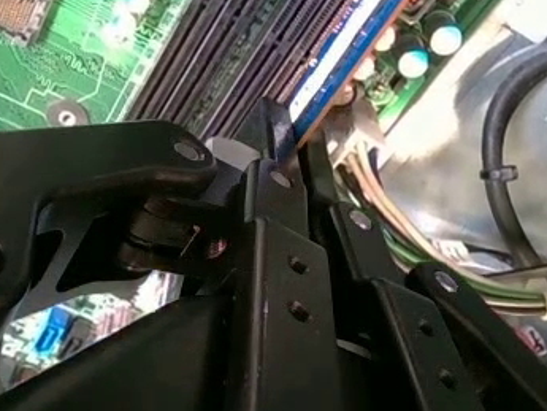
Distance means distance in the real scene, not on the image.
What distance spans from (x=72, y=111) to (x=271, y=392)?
0.419ft

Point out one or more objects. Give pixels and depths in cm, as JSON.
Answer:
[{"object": "ram", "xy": [376, 18], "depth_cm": 12.9}]

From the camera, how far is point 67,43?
16.1 centimetres

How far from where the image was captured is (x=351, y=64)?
0.437ft

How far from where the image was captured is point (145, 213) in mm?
104

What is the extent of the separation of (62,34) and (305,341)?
0.383 ft

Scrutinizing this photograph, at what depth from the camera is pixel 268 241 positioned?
95 mm

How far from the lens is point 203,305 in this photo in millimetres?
86

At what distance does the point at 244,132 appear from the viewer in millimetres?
144

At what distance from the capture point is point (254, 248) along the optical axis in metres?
0.093

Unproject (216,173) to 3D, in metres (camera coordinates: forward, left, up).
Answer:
(0.114, 0.010, 0.006)

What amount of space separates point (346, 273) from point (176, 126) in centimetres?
4.1

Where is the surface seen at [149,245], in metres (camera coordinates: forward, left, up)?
(0.107, 0.021, -0.007)

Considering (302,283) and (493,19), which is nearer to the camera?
(302,283)

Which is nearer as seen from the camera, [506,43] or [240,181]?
[240,181]

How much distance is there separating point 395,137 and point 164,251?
0.105m

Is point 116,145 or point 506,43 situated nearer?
point 116,145

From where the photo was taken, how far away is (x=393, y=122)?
184 millimetres
